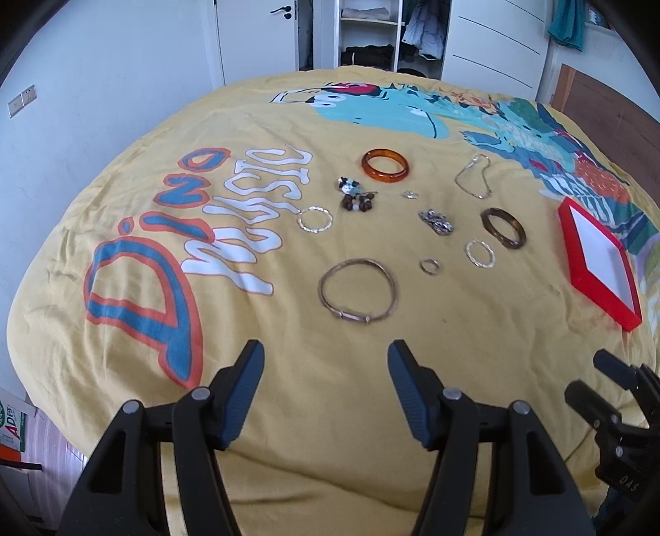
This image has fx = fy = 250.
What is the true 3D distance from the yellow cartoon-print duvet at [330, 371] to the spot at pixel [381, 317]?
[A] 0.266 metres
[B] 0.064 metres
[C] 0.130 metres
B
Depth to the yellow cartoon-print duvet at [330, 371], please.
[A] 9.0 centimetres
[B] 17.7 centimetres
B
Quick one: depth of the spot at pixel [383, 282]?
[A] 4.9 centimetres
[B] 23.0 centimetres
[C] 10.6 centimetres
B
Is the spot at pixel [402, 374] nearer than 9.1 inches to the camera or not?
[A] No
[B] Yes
B
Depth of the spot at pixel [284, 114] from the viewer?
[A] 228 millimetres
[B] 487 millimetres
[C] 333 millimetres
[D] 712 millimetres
B
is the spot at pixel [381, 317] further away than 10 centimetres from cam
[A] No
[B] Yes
B
